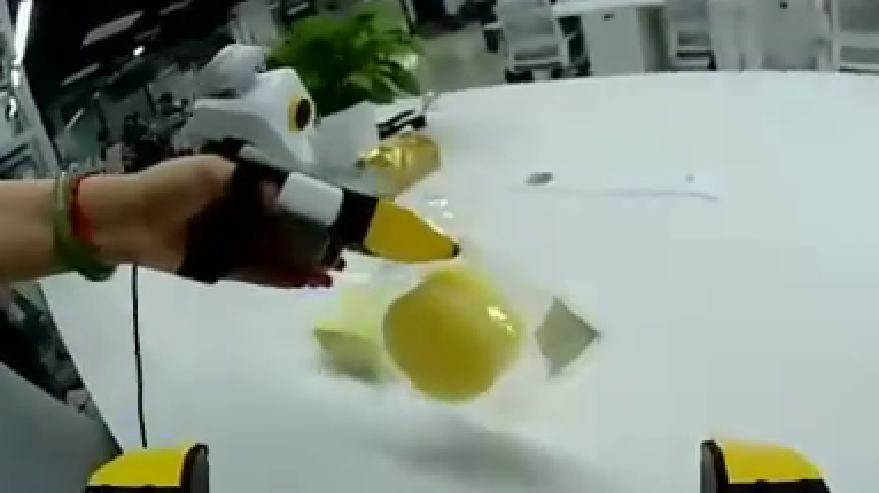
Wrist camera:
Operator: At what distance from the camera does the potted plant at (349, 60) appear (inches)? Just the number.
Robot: 33.4
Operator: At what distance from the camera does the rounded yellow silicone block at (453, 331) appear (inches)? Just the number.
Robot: 10.0
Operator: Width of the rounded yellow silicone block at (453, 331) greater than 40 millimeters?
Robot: Yes
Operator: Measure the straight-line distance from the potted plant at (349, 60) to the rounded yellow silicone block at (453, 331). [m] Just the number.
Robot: 0.733
